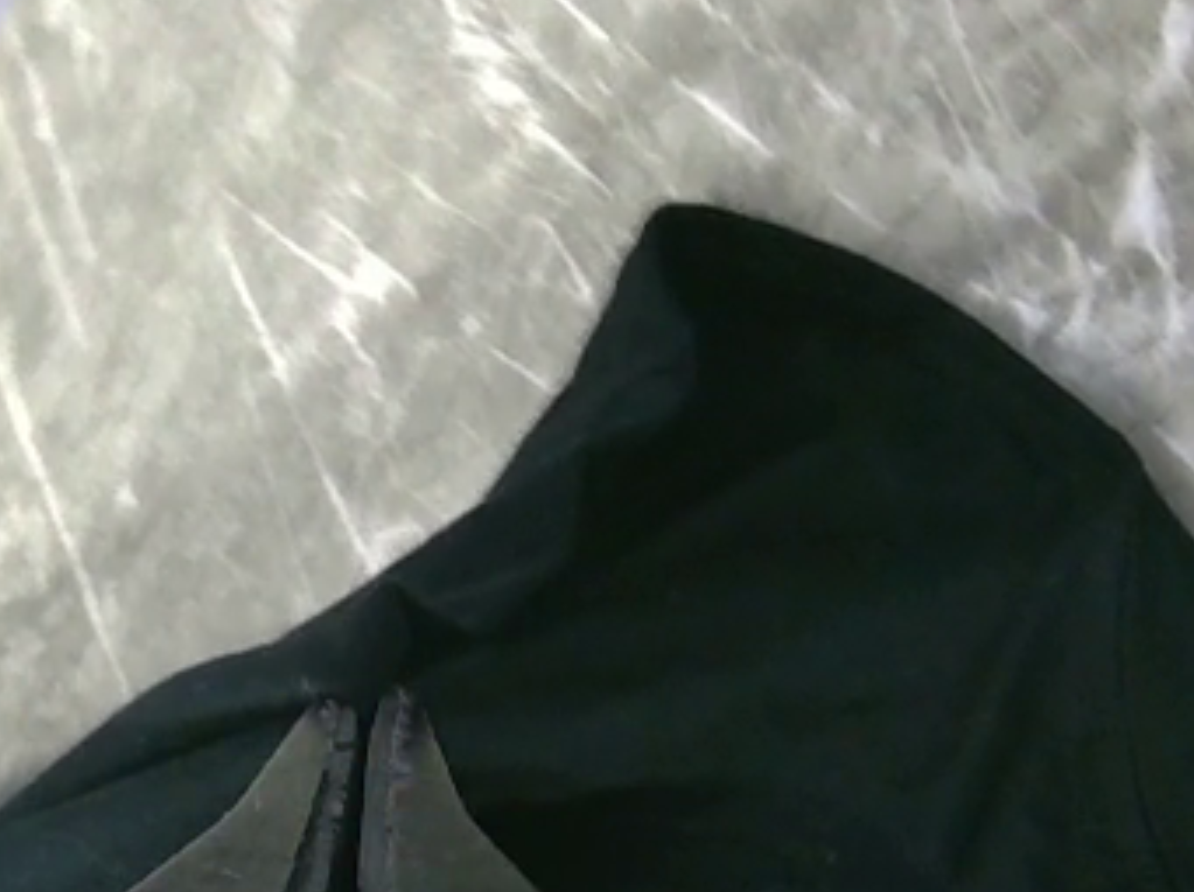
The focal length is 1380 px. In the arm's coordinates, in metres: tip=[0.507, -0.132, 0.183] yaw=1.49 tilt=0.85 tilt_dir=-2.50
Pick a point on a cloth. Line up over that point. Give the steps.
Cloth: at (814, 631)
Where the gripper would land: (880, 474)
Offset right in the image ≈ -0.010 m
Offset up in the image ≈ -0.034 m
Image right, in the arm's axes = (cos(yaw), sin(yaw)) = (cos(1.49), sin(1.49)) = (0.081, 0.997)
Image up, in the arm's axes = (-sin(yaw), cos(yaw)) = (-0.997, 0.081)
Move = offset right × image right + offset up × image up = -0.010 × (0.081, 0.997) + (-0.034) × (-0.997, 0.081) = (0.033, -0.013) m
Target = tip + move = (0.507, -0.132) + (0.033, -0.013) = (0.540, -0.145) m
Length of the move = √(0.033² + (-0.013)²) = 0.035 m
Already lined up (within 0.02 m)? 0.035 ≥ 0.02, so no
